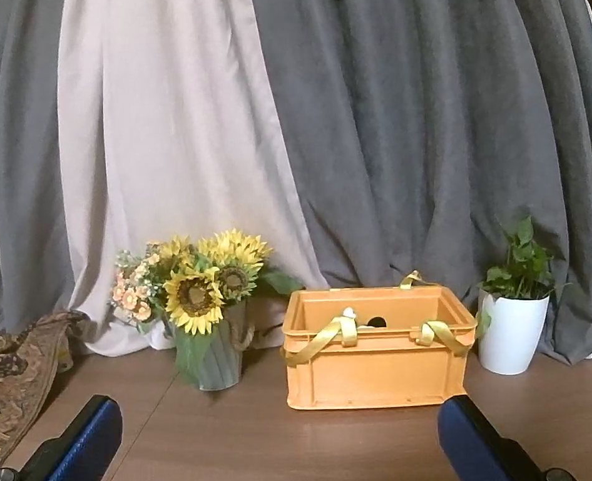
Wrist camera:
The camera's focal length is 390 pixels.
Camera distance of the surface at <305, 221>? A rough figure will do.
Around 798mm

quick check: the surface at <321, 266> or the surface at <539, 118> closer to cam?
The surface at <539, 118>

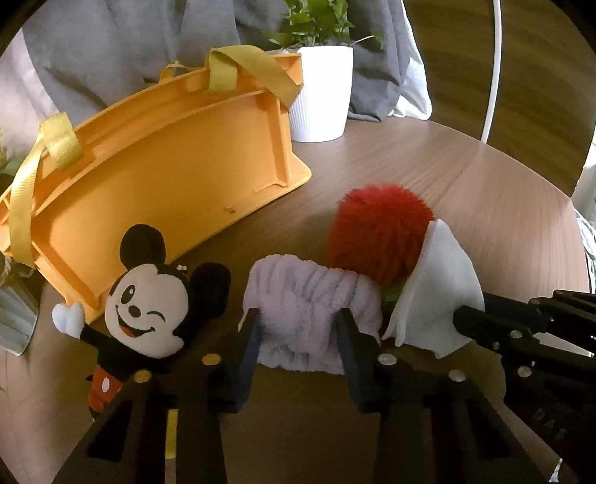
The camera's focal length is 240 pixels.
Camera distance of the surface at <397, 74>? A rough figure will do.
Around 353mm

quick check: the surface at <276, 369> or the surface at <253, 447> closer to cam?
The surface at <253, 447>

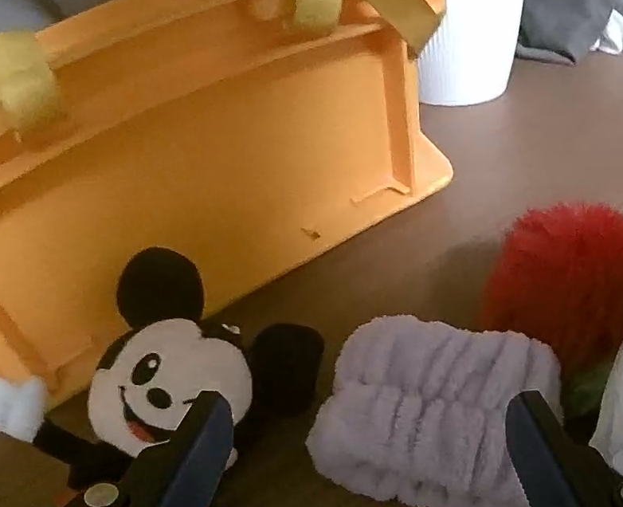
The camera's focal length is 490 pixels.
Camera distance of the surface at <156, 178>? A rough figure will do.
Around 189mm

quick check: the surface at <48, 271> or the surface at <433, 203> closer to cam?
The surface at <48, 271>

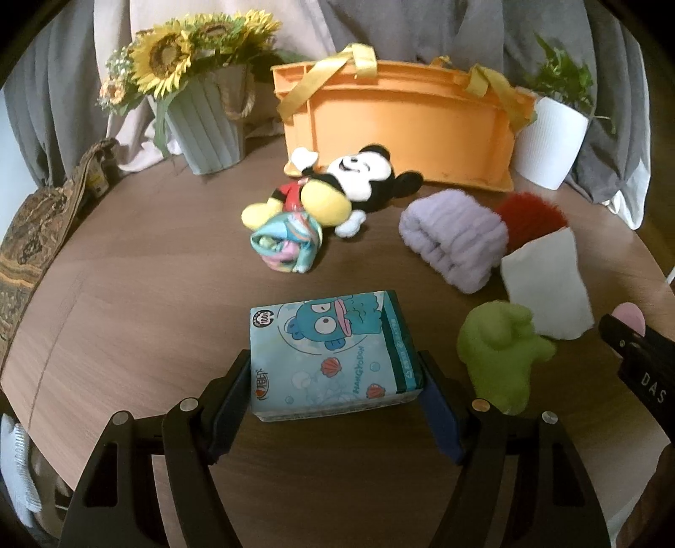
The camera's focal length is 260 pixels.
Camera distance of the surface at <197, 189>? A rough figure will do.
Around 310mm

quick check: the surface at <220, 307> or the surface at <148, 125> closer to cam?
The surface at <220, 307>

